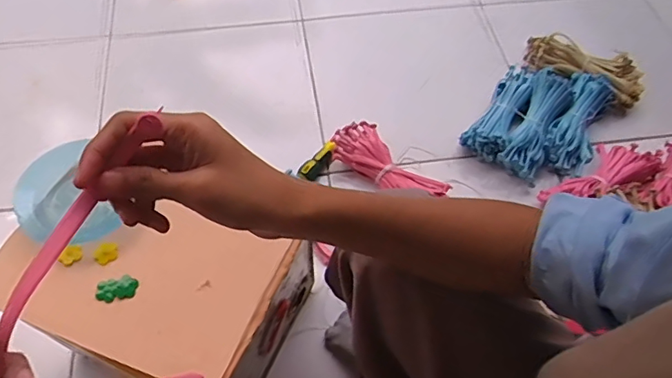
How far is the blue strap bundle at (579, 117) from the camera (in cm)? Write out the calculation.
Opposite edges: (594, 75), (559, 175)
True size ≈ 19.0 cm
Size in pixels = √((594 − 559)² + (175 − 75)²) = 106 px
Focal length ≈ 520 px
Distance from the camera = focal length × true size / size in pixels = 520 × 19.0 / 106 = 93.2 cm
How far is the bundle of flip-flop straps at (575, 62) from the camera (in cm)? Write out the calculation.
Opposite edges: (528, 38), (643, 93)
True size ≈ 24.6 cm
Size in pixels = √((643 − 528)² + (93 − 38)²) = 127 px
Distance from the camera = focal length × true size / size in pixels = 520 × 24.6 / 127 = 100.7 cm
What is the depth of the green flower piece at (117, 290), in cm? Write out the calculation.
Opposite edges: (94, 295), (139, 283)
True size ≈ 4.7 cm
Size in pixels = √((139 − 94)² + (295 − 283)²) = 47 px
Distance from the camera = focal length × true size / size in pixels = 520 × 4.7 / 47 = 52.0 cm
